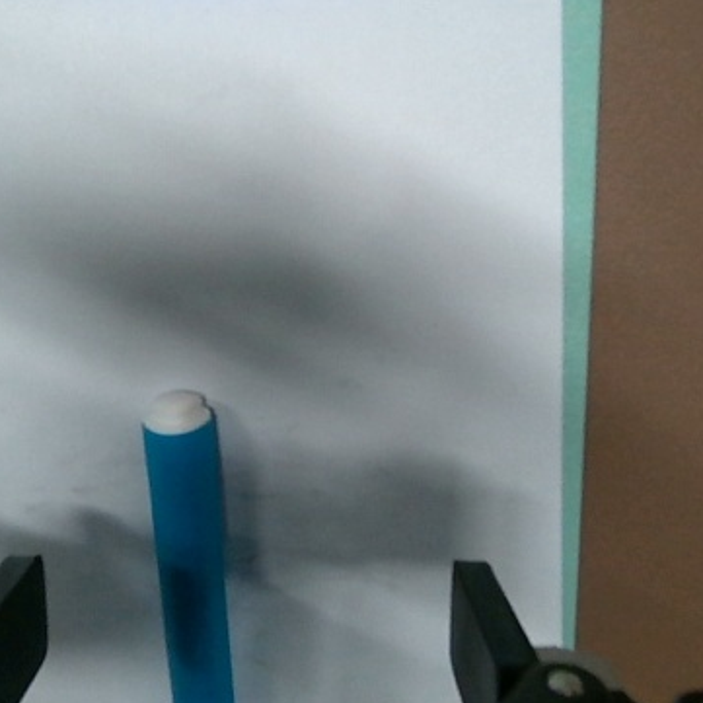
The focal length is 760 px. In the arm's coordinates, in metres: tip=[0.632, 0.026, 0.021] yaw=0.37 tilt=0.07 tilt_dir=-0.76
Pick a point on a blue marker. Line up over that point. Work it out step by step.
Blue marker: at (180, 425)
Where the gripper would land: (257, 535)
Error right in the picture: about -0.016 m
Error up in the picture: about 0.033 m
Picture right, in the arm's axes = (cos(yaw), sin(yaw)) = (cos(0.37), sin(0.37)) = (0.932, 0.362)
Picture up, in the arm's axes = (-sin(yaw), cos(yaw)) = (-0.362, 0.932)
Move = error right * picture right + error up * picture up = -0.016 * (0.932, 0.362) + 0.033 * (-0.362, 0.932) = (-0.027, 0.025) m
Target = tip + move = (0.632, 0.026) + (-0.027, 0.025) = (0.605, 0.051) m
Length of the move = sqrt((-0.027)^2 + 0.025^2) = 0.037 m
Lined up to begin with (within 0.02 m)? 0.037 >= 0.02, so no
